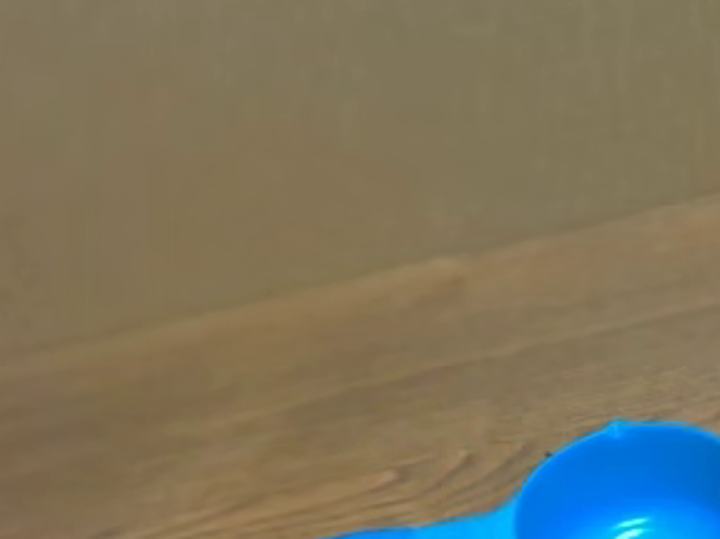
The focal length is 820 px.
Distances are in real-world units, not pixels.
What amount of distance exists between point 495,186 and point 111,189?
0.903 feet

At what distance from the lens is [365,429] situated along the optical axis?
17.46 inches

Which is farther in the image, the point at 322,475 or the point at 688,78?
the point at 688,78

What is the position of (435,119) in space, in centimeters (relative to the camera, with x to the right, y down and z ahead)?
(5.5, -10.5, 58.3)

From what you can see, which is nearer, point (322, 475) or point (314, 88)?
point (322, 475)

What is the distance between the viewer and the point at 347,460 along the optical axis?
425 mm

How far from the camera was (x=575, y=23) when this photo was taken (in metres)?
0.544

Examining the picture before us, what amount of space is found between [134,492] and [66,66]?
11.76 inches

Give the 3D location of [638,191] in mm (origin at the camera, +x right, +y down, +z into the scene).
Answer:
(205, -58, 583)

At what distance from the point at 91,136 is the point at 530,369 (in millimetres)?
359

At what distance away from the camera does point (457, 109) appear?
579 mm

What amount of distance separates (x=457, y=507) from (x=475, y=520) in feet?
0.276

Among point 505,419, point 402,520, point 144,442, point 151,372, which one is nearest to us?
point 402,520

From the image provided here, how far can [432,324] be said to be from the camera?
20.75 inches

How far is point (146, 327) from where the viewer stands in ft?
2.217

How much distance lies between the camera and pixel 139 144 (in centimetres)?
62.0

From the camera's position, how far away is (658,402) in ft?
1.237

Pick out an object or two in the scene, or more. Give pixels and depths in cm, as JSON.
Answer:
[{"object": "brown cardboard wall", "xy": [349, 61], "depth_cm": 57.6}]
